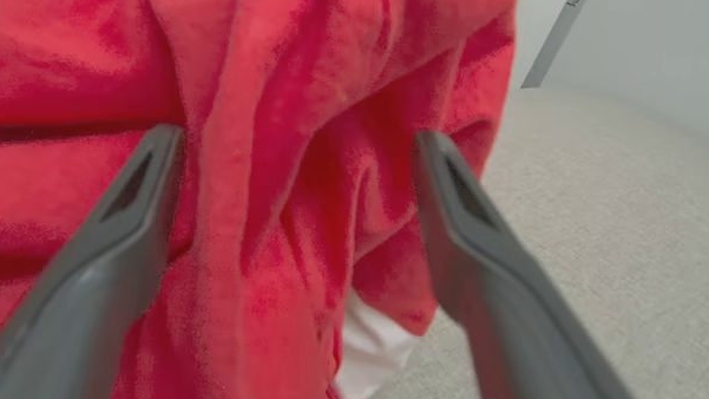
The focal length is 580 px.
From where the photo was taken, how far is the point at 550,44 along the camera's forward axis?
1.168 meters

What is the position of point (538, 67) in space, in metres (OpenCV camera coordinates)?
(0.376, -0.272, 1.196)

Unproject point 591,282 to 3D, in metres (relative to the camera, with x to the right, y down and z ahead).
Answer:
(0.144, 0.050, 0.376)

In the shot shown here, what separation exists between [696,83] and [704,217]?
50.8 cm

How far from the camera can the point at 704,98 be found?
0.936m

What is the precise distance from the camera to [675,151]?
2.241 ft

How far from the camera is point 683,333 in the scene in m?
0.365

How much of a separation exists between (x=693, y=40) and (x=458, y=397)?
2.974ft

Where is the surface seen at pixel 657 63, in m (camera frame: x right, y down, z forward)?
(0.509, -0.231, 0.988)

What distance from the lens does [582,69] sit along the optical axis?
1110 mm

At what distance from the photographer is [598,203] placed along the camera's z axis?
0.485 m

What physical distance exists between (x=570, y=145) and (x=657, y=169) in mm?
100

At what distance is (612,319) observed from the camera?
1.156 ft

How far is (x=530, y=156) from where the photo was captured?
1.693 ft

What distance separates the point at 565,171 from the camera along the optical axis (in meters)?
0.518
